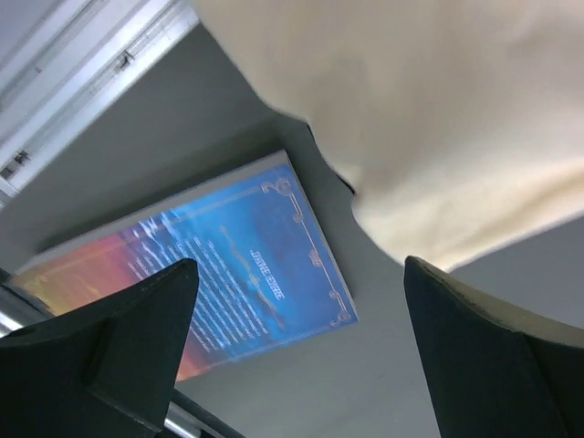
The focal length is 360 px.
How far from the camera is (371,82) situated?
0.14 meters

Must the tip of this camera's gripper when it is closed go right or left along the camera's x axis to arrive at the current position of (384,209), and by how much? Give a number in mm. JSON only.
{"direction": "right", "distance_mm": 40}

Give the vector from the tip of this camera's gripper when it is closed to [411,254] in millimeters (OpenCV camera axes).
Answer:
(58, -1, 35)

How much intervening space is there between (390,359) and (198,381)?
0.19m

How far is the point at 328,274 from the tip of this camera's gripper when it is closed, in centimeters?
11.5

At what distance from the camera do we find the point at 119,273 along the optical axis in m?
0.25

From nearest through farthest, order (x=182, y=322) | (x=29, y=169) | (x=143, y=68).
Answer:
1. (x=182, y=322)
2. (x=143, y=68)
3. (x=29, y=169)

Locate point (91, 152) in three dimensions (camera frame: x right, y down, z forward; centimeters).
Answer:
(-13.8, -4.5, 23.8)

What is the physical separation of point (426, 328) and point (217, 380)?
0.920ft

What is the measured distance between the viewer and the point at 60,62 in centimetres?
21.2

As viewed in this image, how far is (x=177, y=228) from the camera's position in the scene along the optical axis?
0.23m

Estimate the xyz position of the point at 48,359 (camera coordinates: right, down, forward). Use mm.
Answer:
(-44, 25, 63)

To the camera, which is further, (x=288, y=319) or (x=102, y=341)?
(x=288, y=319)

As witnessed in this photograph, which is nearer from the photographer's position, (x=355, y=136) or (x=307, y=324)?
(x=355, y=136)

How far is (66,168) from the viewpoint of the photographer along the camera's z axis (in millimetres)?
241

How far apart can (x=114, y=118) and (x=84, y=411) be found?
201 millimetres

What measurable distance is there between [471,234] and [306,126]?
12.4 cm

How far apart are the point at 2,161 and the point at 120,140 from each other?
8.3cm

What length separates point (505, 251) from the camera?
29.2 centimetres

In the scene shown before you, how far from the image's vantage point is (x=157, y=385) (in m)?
0.11

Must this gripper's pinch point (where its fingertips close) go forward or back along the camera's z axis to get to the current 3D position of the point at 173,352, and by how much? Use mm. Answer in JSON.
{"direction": "back", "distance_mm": 28}

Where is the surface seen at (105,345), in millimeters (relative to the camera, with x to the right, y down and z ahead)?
(-43, 29, 80)

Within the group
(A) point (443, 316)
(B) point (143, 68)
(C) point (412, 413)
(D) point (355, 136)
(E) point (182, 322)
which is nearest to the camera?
(A) point (443, 316)

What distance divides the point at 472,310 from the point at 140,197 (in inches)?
9.06

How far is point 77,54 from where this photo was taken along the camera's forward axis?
8.29 inches

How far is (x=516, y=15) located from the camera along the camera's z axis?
110mm

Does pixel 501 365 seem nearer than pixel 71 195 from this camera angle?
Yes
